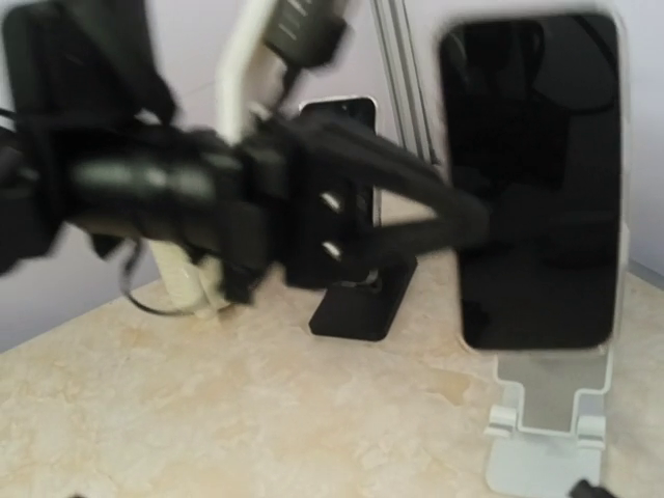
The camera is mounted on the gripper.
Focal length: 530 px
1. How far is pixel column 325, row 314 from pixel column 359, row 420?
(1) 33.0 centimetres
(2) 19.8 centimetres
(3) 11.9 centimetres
3
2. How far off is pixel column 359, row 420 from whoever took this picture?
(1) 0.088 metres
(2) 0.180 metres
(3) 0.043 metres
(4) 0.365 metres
4
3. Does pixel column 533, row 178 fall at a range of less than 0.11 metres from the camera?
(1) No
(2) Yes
1
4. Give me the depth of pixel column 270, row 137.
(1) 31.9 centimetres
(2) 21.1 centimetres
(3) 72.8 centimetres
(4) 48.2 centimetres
2
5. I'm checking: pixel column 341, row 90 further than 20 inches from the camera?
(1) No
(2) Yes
2
